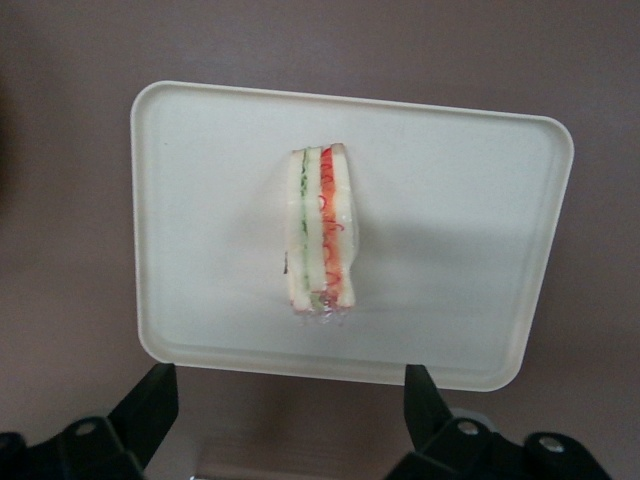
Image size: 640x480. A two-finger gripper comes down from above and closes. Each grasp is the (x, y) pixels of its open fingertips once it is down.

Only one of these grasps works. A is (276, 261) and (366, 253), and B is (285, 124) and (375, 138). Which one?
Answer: A

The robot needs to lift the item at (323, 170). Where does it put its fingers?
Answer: [[276, 233], [364, 230]]

